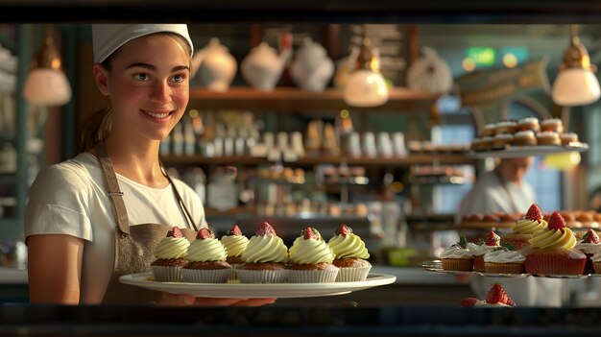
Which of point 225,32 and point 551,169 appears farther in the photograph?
point 551,169

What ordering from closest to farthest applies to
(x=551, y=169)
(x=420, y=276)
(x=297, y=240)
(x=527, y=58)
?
(x=297, y=240) → (x=420, y=276) → (x=527, y=58) → (x=551, y=169)

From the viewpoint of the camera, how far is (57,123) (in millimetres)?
8828

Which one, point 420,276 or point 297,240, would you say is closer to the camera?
point 297,240

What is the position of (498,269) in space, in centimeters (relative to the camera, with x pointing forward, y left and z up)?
(176, -41, -21)

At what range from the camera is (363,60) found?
608 cm

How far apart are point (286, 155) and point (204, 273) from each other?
6346 mm

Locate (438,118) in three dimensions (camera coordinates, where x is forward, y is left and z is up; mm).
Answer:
(8992, -1457, 528)

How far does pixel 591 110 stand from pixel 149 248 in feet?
42.0

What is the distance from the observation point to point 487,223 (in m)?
4.14

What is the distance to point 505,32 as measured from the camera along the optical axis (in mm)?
11852

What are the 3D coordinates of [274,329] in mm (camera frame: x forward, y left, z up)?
(845, 26, -160)

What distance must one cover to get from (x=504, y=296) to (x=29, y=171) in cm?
720

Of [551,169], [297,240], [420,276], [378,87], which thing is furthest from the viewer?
[551,169]

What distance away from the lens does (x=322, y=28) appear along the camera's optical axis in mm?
8367

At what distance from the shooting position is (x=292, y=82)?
8055 mm

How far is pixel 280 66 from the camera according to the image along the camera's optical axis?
7.68 metres

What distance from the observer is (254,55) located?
767 centimetres

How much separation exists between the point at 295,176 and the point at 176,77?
626 centimetres

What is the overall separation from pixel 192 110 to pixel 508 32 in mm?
5545

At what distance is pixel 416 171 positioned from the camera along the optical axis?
28.7 feet

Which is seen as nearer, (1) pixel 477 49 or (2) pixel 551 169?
(1) pixel 477 49

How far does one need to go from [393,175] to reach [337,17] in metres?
8.58
